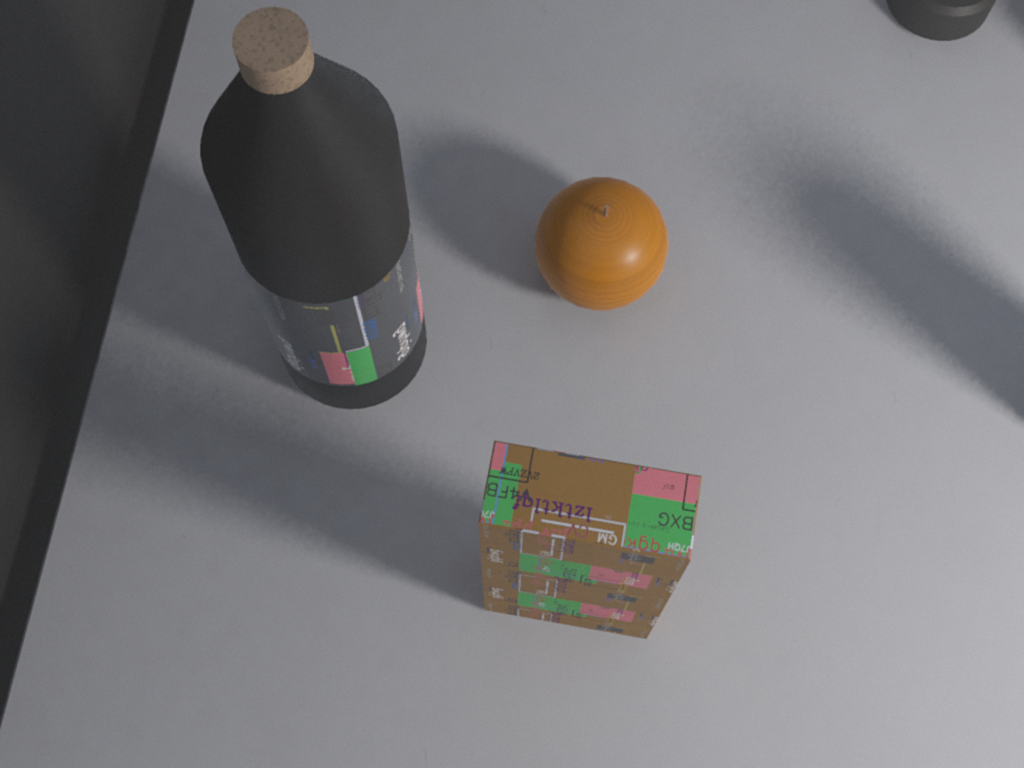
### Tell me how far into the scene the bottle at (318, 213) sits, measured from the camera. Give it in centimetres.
about 58.2 centimetres

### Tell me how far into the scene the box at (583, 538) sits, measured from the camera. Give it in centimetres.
about 57.8 centimetres

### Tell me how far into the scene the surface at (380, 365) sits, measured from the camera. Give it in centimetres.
about 75.3 centimetres

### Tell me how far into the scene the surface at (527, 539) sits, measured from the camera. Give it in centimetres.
about 59.2 centimetres

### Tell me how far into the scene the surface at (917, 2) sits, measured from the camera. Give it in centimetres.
about 86.9 centimetres

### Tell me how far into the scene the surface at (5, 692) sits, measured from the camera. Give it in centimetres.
about 79.9 centimetres

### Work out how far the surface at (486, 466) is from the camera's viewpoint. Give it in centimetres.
about 79.2 centimetres

